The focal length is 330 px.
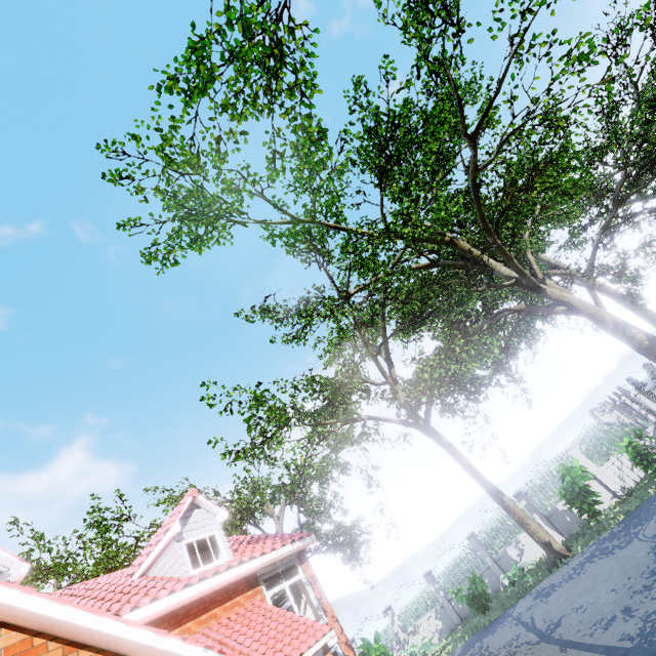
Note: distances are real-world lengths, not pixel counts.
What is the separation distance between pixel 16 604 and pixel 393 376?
55.2 feet

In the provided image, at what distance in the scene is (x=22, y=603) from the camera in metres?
3.41

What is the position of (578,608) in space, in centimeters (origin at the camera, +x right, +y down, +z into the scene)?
(677, 757, 886)

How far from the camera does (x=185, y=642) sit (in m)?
4.02

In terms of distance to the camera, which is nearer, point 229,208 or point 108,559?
point 229,208

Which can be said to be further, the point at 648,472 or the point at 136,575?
the point at 648,472

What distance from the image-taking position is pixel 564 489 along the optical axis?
44.0 ft

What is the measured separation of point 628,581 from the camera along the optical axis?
806 cm

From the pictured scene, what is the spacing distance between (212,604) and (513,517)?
40.3 ft

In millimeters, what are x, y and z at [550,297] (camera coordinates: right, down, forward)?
(8454, -1147, 12438)

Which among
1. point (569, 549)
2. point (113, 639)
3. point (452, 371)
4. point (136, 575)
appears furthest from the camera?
point (569, 549)

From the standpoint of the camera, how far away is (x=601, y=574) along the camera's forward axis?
9531 millimetres

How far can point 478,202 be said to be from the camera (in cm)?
1145

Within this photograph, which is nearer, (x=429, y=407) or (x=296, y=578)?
(x=296, y=578)

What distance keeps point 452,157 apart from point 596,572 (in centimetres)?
1729

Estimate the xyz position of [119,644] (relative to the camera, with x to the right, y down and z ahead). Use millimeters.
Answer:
(-2364, 3583, 3717)

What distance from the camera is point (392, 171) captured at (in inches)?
595

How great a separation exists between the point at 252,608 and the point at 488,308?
1953 centimetres

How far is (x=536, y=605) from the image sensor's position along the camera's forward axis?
37.0ft

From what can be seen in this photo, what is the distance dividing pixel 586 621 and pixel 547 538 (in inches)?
243

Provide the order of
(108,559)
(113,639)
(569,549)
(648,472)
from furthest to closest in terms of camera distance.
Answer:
(108,559)
(569,549)
(648,472)
(113,639)

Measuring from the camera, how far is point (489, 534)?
97.3ft

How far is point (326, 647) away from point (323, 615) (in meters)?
3.45
